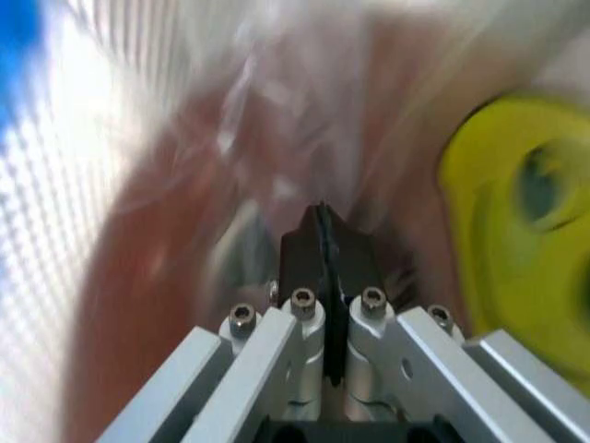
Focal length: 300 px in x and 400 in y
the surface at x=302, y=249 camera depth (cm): 11.7
